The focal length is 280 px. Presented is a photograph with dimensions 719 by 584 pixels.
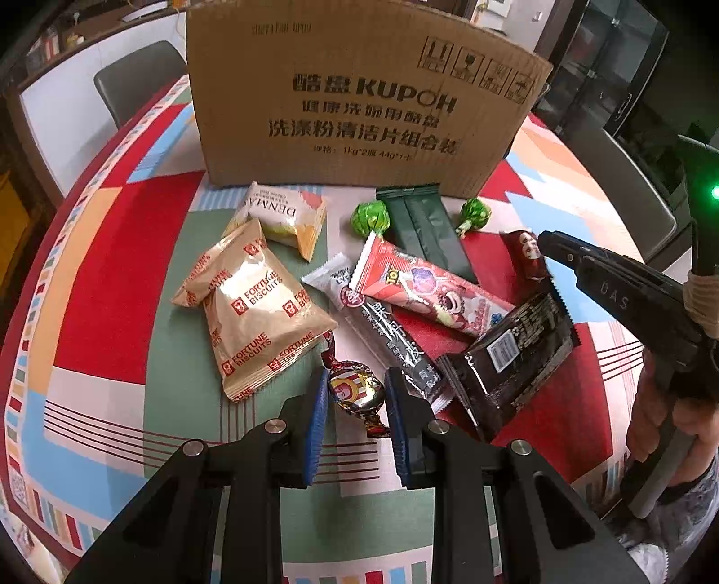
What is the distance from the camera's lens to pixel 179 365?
130 millimetres

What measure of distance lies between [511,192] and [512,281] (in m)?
0.13

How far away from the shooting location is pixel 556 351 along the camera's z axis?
0.487 ft

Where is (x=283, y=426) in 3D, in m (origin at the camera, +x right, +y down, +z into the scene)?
(-0.023, 0.038, 0.079)

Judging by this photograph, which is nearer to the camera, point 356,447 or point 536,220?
point 356,447

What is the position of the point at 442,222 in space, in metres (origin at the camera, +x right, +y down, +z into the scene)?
(0.061, -0.059, 0.183)

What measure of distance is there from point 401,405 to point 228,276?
94 mm

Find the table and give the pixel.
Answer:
(113,288)

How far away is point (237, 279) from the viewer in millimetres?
119

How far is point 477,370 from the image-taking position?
0.13 meters

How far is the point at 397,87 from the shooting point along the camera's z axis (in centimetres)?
13.0

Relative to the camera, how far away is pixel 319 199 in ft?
0.59

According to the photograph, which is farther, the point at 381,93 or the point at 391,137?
the point at 391,137

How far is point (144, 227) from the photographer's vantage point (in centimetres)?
16.6

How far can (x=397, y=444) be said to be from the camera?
0.08m

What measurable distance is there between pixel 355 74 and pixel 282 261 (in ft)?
0.42

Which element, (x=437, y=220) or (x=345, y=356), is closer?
(x=345, y=356)

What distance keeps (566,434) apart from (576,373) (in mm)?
51
